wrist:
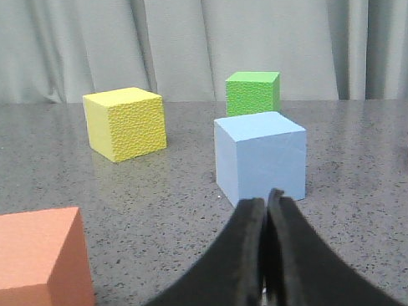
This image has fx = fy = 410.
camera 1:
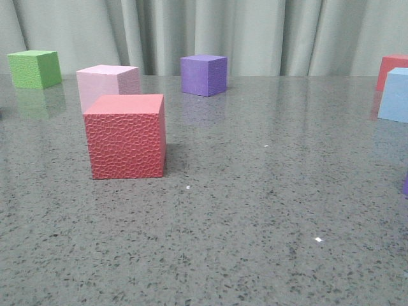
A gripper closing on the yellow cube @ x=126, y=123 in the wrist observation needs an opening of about 8.6cm.
